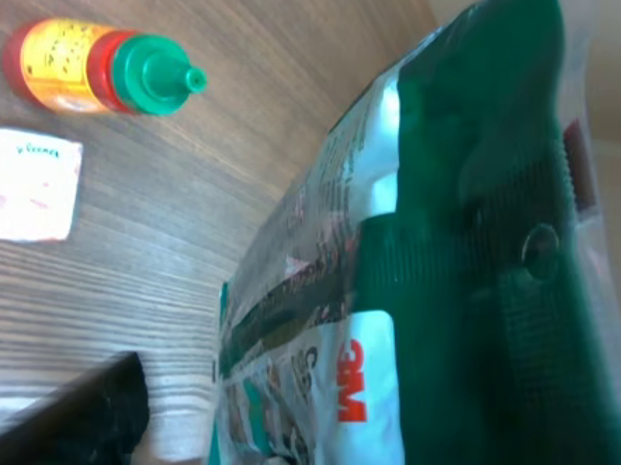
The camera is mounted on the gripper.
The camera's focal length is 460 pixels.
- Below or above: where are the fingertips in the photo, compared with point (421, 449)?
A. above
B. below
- A
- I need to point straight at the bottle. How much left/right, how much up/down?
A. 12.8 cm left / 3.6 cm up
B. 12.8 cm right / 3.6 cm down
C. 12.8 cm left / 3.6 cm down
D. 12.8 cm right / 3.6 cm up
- A
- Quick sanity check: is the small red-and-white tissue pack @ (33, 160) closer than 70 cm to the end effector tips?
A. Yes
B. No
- A
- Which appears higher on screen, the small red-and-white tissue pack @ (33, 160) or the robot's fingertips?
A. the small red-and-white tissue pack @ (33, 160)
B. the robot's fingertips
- A
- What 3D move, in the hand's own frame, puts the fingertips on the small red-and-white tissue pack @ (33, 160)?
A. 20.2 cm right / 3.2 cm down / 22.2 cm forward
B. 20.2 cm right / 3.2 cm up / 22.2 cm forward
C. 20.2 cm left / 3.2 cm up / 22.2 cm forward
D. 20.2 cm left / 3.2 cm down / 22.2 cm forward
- D
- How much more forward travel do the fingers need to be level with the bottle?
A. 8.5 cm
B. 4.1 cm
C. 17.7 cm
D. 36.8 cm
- C
